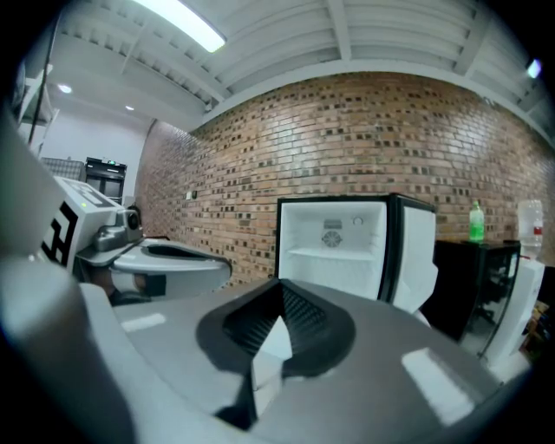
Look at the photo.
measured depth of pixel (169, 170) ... 193.8 centimeters
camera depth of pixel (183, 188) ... 161.1 centimeters
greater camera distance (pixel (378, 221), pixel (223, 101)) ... pixel (223, 101)
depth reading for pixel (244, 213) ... 108.9 centimeters
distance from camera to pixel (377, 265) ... 37.0 centimeters
